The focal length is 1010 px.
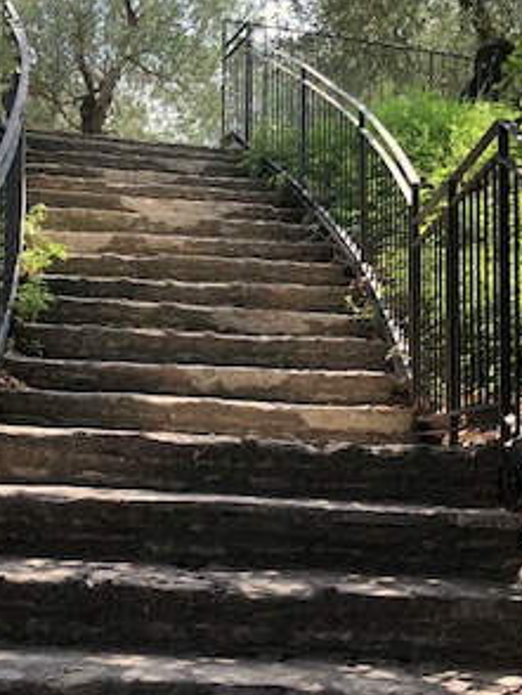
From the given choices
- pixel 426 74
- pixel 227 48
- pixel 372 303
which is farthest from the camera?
pixel 426 74

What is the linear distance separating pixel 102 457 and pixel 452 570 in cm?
134

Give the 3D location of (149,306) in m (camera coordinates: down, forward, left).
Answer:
(-0.24, 5.71, 0.64)

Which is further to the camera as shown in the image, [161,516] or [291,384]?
[291,384]

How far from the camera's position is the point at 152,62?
20357mm

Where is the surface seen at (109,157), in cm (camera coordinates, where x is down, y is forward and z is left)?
(-169, 888, 135)

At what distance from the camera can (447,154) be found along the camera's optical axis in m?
9.26

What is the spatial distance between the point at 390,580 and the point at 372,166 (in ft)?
14.6

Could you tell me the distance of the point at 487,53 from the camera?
1360 centimetres

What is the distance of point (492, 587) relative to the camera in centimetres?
328

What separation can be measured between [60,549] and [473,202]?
222 cm

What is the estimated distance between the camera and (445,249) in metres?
4.70

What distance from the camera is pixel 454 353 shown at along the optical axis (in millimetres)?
4359

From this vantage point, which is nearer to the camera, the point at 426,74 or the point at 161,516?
the point at 161,516

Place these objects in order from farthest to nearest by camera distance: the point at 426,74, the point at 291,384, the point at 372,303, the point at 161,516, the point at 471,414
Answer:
the point at 426,74
the point at 372,303
the point at 291,384
the point at 471,414
the point at 161,516

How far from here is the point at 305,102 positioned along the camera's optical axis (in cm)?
829

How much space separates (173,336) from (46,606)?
8.34ft

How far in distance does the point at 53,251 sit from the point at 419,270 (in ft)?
7.82

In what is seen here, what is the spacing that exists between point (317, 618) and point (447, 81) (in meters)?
13.3

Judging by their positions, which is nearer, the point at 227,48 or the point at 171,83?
the point at 227,48

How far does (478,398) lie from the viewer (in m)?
4.27

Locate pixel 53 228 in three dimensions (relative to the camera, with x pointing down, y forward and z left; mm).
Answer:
(-840, 6992, 1465)

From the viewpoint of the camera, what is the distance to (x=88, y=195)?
757 centimetres
